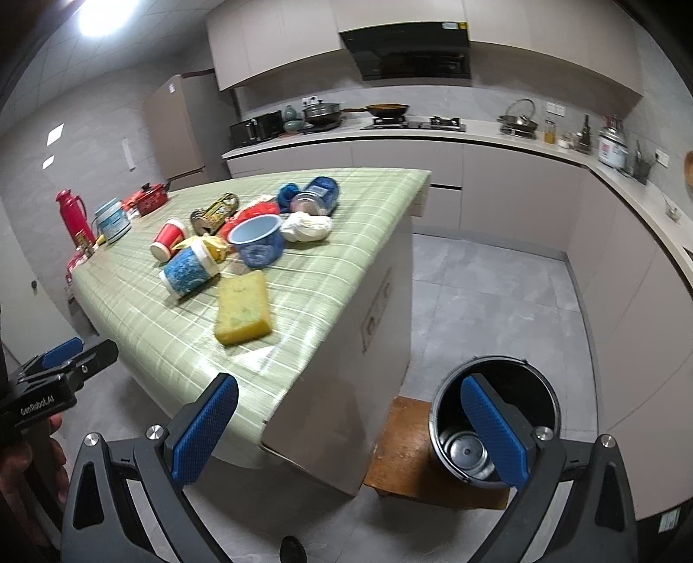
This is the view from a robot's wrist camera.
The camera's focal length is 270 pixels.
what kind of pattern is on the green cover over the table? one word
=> checked
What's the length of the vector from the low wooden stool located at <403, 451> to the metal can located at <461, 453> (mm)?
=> about 137mm
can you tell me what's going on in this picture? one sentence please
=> a gripper is held in a grey kitchen near a covered table with cups, a sponge and other clutter on it, with a black bucket close by.
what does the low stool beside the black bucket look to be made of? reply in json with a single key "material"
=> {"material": "wood"}
